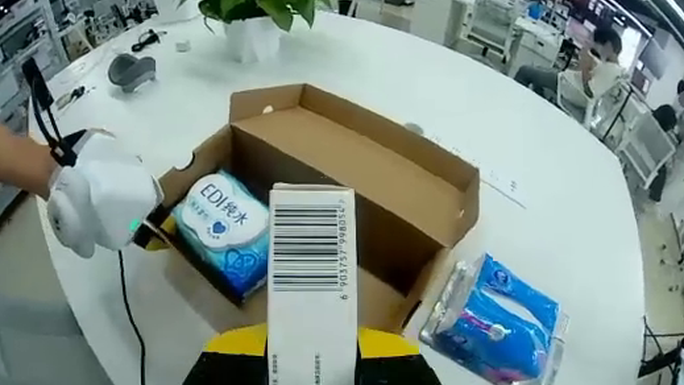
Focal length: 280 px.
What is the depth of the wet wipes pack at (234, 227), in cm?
29.4
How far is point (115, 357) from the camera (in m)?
0.235
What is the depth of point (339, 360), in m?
0.074
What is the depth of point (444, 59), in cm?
68.9
